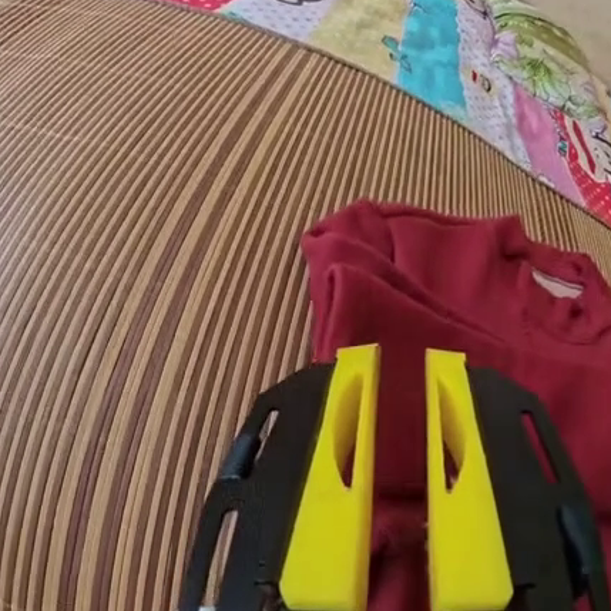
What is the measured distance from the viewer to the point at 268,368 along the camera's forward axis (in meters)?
0.28

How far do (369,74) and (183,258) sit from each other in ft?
1.29

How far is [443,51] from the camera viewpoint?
67.8 centimetres

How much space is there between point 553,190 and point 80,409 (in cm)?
68.6

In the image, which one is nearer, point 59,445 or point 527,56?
point 59,445

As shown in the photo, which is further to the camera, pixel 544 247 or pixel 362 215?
pixel 544 247

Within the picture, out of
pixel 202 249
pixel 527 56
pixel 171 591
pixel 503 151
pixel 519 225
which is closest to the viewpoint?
pixel 171 591

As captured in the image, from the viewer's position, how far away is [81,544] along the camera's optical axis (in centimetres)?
19.4

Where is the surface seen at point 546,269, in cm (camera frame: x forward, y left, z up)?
(43.1, -28.9, 5.1)

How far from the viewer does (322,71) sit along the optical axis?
0.48 meters

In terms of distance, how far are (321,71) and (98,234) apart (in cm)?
34.7

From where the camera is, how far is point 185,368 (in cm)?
26.3

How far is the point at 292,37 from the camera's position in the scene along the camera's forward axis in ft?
1.64

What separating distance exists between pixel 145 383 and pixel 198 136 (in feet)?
0.76

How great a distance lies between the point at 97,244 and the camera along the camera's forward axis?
0.939 feet

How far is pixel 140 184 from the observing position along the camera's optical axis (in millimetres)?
321

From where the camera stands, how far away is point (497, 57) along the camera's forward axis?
0.79 metres

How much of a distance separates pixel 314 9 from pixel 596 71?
119.6cm

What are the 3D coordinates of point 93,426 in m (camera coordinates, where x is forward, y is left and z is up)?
(0.229, 0.134, -0.068)

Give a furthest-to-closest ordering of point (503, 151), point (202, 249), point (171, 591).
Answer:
point (503, 151) > point (202, 249) > point (171, 591)

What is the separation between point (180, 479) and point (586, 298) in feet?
1.60

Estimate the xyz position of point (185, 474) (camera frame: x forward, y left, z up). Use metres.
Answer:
(0.230, 0.077, -0.099)

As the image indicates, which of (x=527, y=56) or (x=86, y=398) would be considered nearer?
(x=86, y=398)
